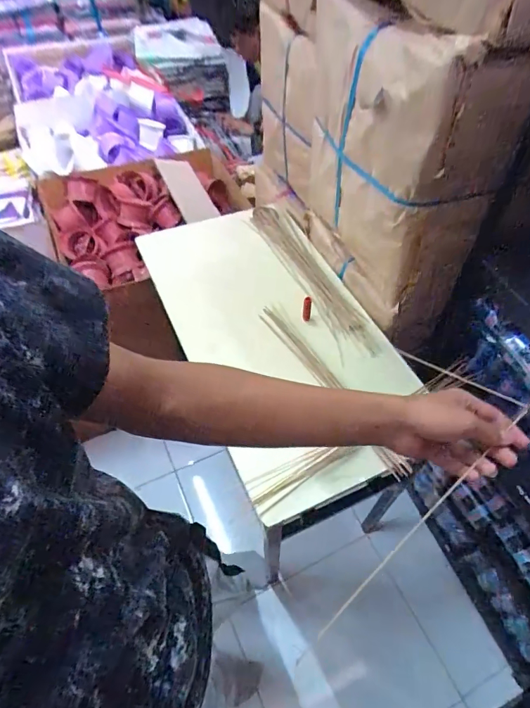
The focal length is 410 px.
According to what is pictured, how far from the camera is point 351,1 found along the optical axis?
73.8 cm

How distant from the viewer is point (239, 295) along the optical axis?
3.233 ft

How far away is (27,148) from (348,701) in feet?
7.631

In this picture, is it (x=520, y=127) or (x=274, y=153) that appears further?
(x=274, y=153)

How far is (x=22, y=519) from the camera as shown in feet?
0.738

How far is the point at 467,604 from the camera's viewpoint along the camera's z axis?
3.727 feet

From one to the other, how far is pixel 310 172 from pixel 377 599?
1.349 meters

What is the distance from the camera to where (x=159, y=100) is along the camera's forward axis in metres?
1.917

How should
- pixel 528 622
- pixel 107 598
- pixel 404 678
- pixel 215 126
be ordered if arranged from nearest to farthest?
1. pixel 107 598
2. pixel 528 622
3. pixel 404 678
4. pixel 215 126

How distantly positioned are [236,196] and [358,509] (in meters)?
1.233

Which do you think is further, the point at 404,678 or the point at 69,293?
the point at 404,678

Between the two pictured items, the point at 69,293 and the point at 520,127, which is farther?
the point at 520,127

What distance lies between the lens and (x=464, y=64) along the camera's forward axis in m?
0.528

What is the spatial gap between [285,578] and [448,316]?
951 millimetres

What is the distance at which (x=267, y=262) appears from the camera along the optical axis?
40.84 inches

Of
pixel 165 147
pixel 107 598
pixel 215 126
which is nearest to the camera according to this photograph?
pixel 107 598

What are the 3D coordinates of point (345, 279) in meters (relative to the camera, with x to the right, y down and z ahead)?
(0.199, -0.173, 0.990)

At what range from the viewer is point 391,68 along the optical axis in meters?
0.628

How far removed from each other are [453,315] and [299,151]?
582 millimetres

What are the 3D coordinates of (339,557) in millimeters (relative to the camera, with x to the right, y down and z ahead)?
(264, 710, 1331)

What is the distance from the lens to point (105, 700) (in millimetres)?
273

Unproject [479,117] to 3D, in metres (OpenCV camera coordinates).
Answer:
(0.299, -0.322, 0.578)

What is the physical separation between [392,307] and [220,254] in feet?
1.550
